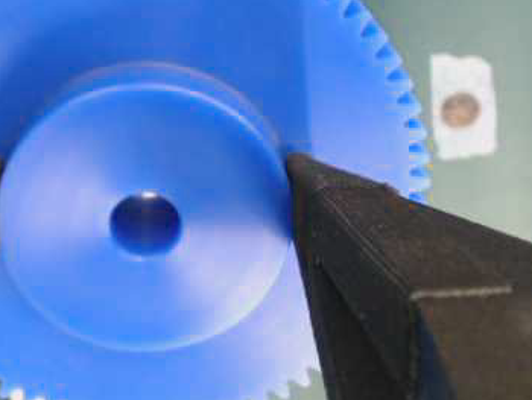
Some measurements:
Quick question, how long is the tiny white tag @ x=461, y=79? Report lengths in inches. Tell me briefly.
Probably 1.2 inches.
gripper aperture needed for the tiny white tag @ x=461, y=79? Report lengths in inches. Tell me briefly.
0.8 inches, roughly.
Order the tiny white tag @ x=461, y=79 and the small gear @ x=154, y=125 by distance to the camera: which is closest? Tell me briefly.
The small gear, I think.
